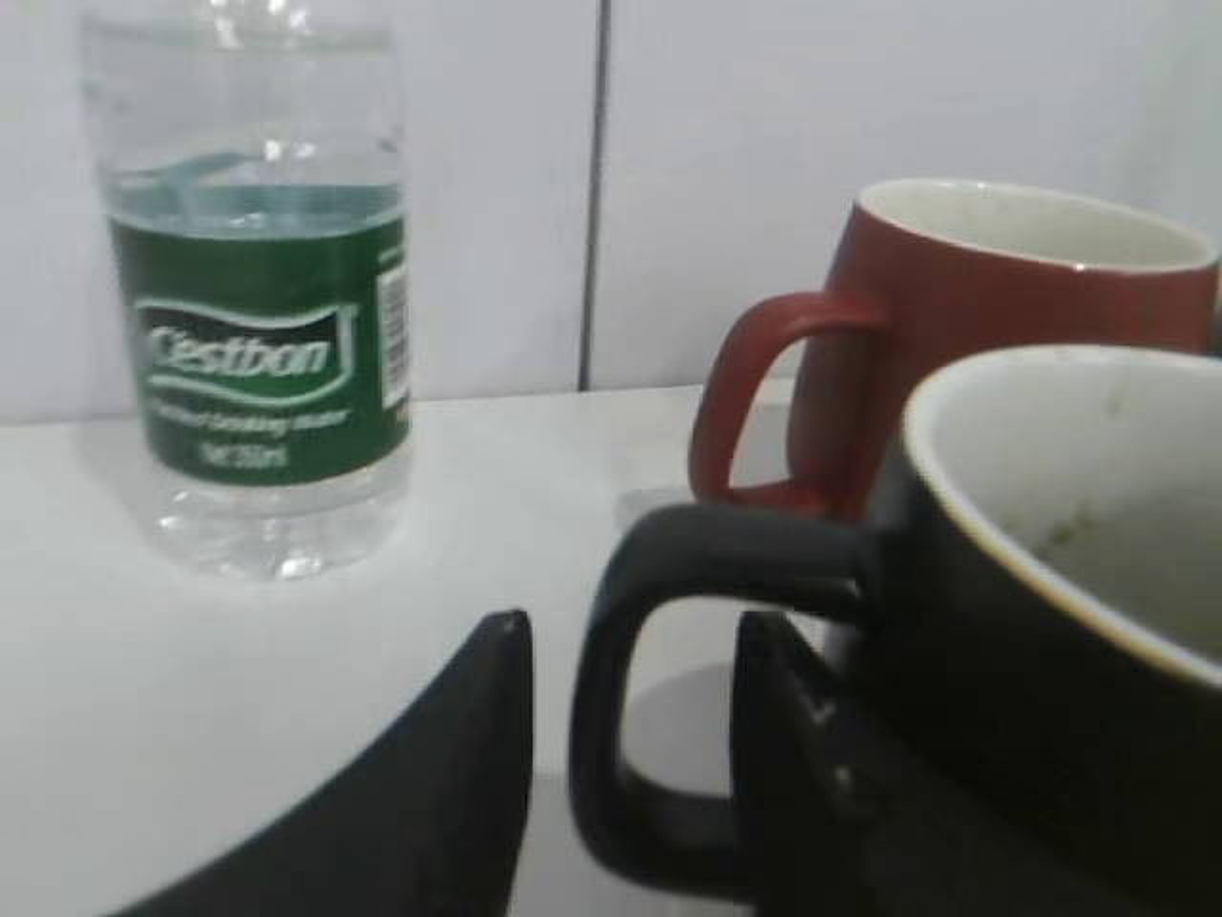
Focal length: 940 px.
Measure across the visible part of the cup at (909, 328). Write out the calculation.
Physical size ≈ 12.6 cm
Endpoints: (691, 434), (1149, 214)
Size in pixels = √((1149 - 691)² + (434 - 214)²) = 508 px
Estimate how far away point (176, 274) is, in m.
0.18
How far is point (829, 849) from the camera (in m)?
0.07
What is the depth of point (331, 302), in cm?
18.8
